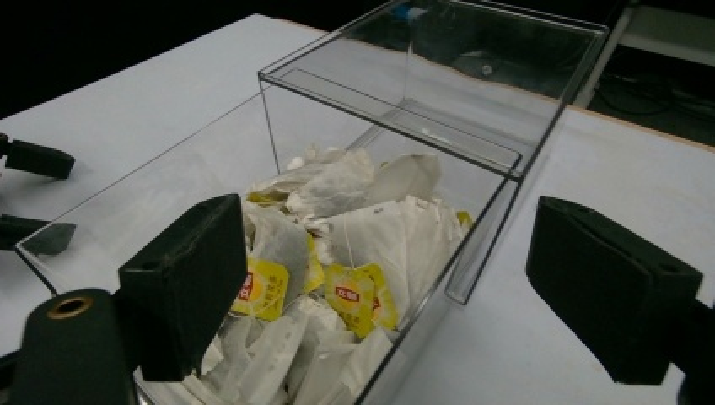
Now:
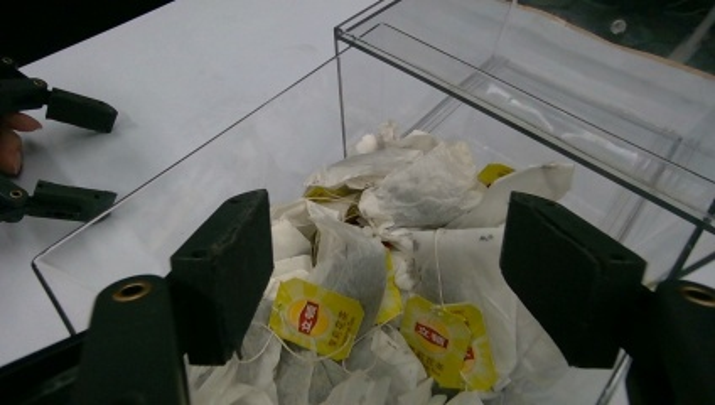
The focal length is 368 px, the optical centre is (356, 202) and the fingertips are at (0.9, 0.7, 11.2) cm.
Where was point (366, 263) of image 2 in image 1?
[288, 237]
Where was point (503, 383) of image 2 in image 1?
[403, 323]
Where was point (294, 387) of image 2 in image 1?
[235, 339]
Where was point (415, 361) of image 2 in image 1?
[335, 314]
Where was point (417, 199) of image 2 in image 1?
[331, 195]
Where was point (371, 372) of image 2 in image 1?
[296, 317]
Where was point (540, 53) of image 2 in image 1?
[440, 94]
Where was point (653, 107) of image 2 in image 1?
[524, 127]
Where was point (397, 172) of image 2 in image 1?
[315, 178]
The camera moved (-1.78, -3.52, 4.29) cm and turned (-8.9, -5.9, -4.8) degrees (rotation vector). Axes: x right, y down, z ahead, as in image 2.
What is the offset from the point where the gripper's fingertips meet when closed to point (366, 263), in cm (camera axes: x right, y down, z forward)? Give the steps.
In image 1: (288, 237)
Lens distortion: small
Without the rotation = (288, 237) rotated by (8.9, 5.9, 4.8) degrees = (326, 175)
Parallax in y = 175 - 263 = -88 px
Pixels from centre = 175 - 202 = -27 px
Depth = (focal length · move down - pixels from centre · move ahead) / parallax = (368 · (-3.52) - (-27) · 4.29) / (-88) = (-1295.36 - (-115.83)) / (-88) = -1179.53 / (-88) = 13.4 cm
Right of the camera = (x - centre x) · depth / focal length = (366 - 356) · 13.4 / 368 = 0.4 cm
Down from the camera = (y - centre y) · depth / focal length = (263 - 202) · 13.4 / 368 = 2.2 cm
From the fingertips = (right, down, depth) - fingertips = (0.4, 2.2, 13.4) - (0.9, 0.7, 11.2) = (-0.5, 1.5, 2.2) cm
Would the fingertips close on that exact spot? no
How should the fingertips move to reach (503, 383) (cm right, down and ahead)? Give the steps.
In image 1: (403, 323)
Lens distortion: small
Without the rotation = (403, 323) rotated by (8.9, 5.9, 4.8) degrees = (432, 269)
Parallax in y = 269 - 383 = -114 px
Pixels from centre = 269 - 202 = 67 px
Depth = (focal length · move down - pixels from centre · move ahead) / parallax = (368 · (-3.52) - 67 · 4.29) / (-114) = (-1295.36 - 287.43) / (-114) = -1582.79 / (-114) = 13.9 cm
Right of the camera = (x - centre x) · depth / focal length = (503 - 356) · 13.9 / 368 = 5.6 cm
Down from the camera = (y - centre y) · depth / focal length = (383 - 202) · 13.9 / 368 = 6.8 cm
From the fingertips = (right, down, depth) - fingertips = (5.6, 6.8, 13.9) - (0.9, 0.7, 11.2) = (4.7, 6.1, 2.7) cm
Would the fingertips close on that exact spot? no
